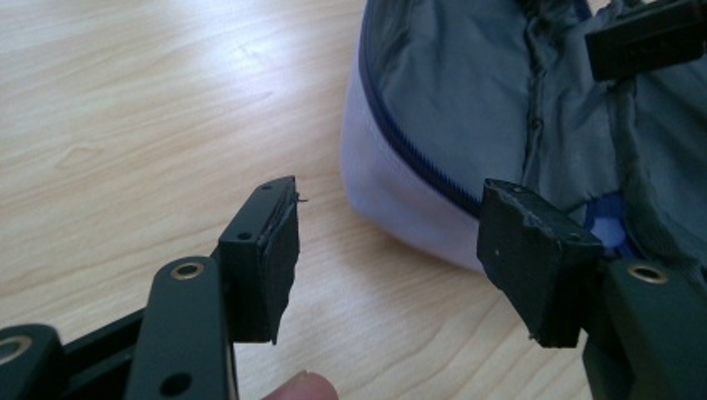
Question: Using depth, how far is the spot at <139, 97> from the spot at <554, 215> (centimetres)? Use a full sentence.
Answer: The segment joining the spot at <139, 97> and the spot at <554, 215> has a length of 21.3 centimetres.

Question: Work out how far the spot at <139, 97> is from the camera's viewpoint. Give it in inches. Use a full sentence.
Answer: From where the picture was taken, the spot at <139, 97> is about 7.9 inches away.

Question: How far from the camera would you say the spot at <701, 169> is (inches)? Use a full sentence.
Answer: Looking through the camera, the spot at <701, 169> is about 7.2 inches away.

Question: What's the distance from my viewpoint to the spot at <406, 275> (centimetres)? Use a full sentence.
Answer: Along the camera's viewing axis, the spot at <406, 275> is 15.3 centimetres out.

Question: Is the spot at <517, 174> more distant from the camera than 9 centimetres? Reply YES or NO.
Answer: YES.

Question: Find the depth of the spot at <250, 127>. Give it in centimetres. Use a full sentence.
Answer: Seen from the camera, the spot at <250, 127> lies at a depth of 19.3 centimetres.

